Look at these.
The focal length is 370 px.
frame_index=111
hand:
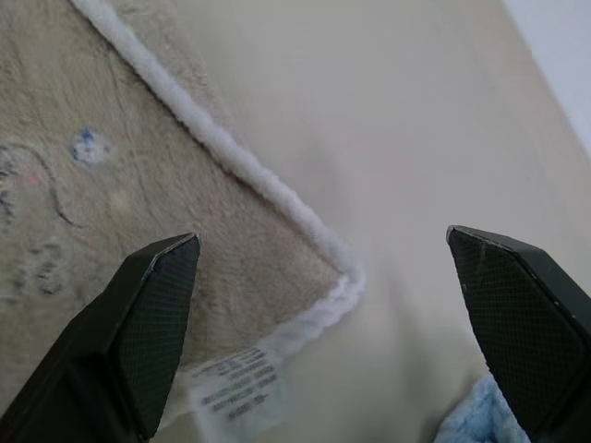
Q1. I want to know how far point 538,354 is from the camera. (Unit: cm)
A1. 6.6 centimetres

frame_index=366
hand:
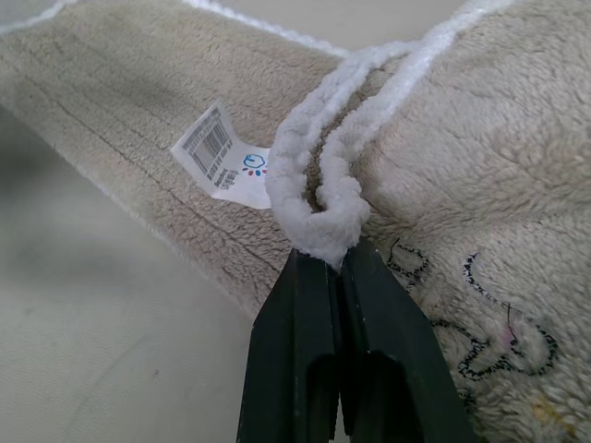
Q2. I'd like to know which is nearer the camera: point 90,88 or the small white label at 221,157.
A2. the small white label at 221,157

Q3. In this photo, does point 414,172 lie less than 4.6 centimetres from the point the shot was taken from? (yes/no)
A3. no

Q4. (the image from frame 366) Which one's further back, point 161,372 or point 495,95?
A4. point 161,372

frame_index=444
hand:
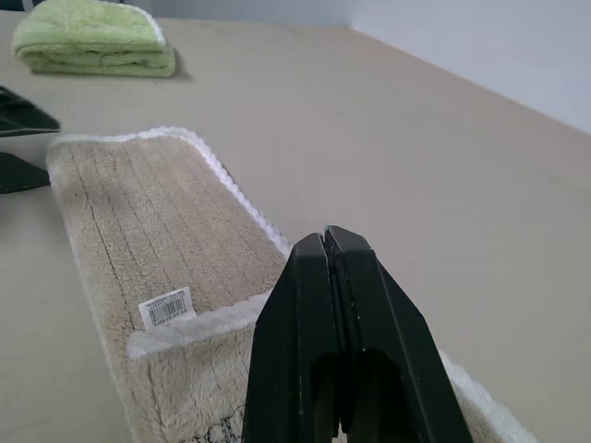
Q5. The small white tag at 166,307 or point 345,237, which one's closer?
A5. point 345,237

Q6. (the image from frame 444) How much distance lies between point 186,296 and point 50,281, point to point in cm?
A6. 7.1 centimetres

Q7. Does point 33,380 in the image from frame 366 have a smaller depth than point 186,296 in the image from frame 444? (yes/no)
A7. yes

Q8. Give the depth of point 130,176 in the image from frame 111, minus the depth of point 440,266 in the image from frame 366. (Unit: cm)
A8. 3.1 centimetres

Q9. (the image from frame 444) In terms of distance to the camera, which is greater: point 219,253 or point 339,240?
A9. point 219,253

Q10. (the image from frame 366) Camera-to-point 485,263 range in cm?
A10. 8.2 centimetres

